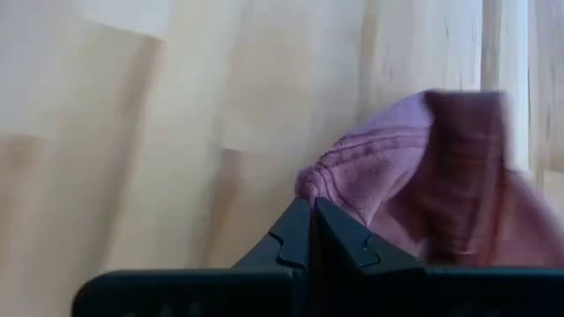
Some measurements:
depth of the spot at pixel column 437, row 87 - 0.198m.
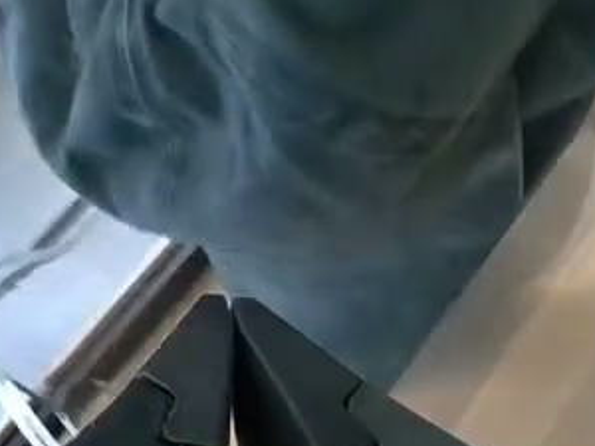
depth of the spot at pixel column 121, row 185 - 0.186m.
